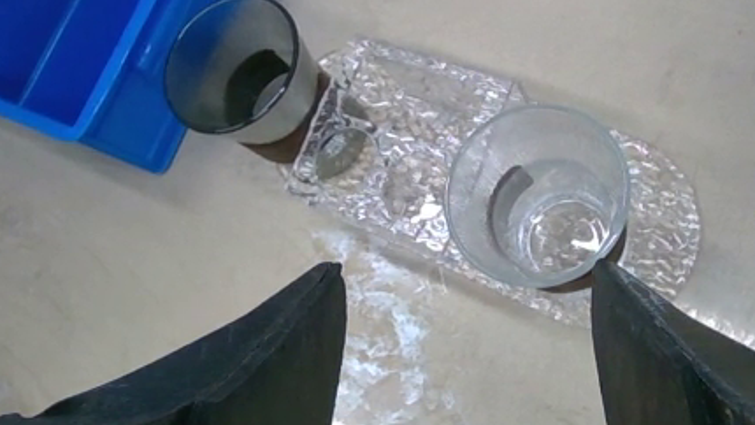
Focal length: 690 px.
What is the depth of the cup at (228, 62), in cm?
40.0
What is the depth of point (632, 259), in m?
0.393
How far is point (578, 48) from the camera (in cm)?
43.9
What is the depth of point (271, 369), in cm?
9.4
